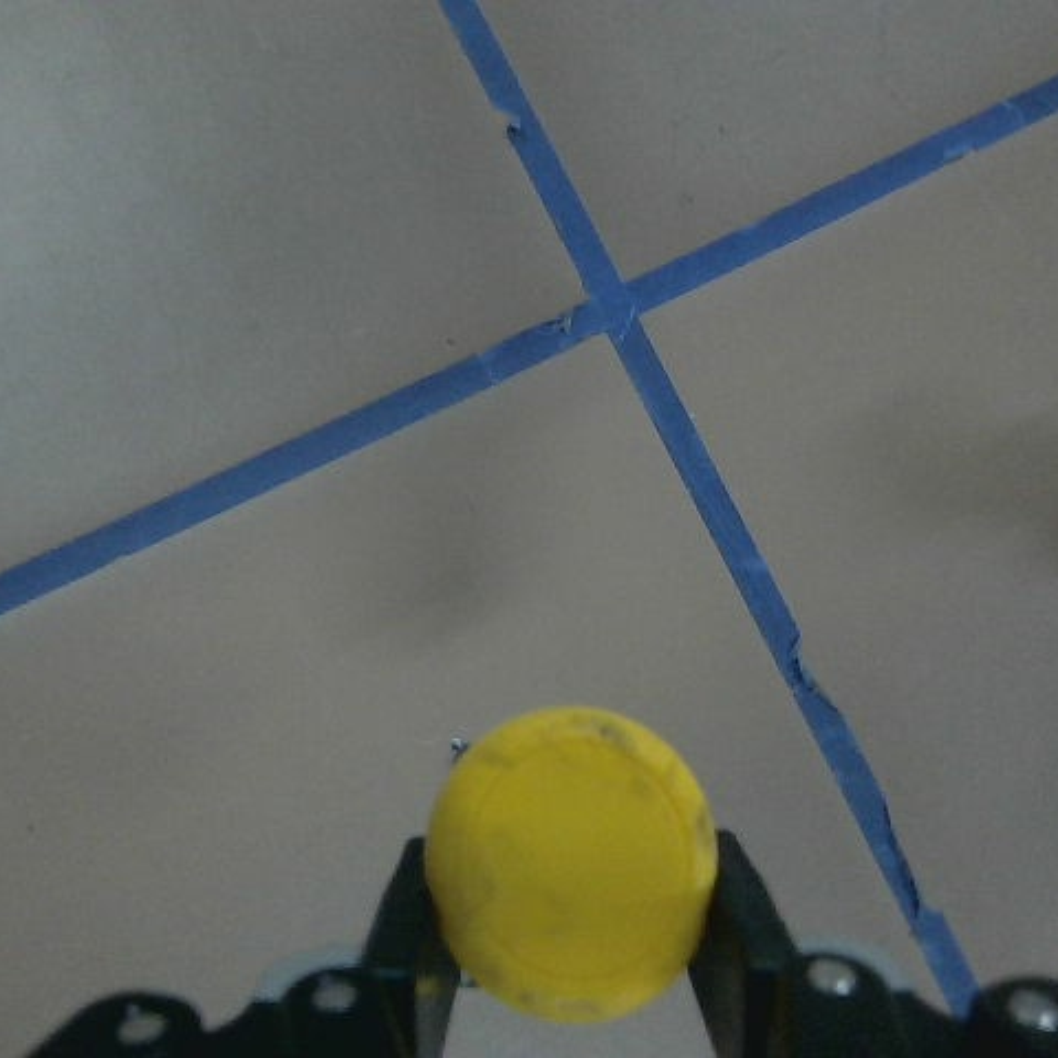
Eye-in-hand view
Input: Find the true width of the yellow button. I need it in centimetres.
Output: 3.8 cm
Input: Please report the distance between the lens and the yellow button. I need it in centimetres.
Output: 13.4 cm
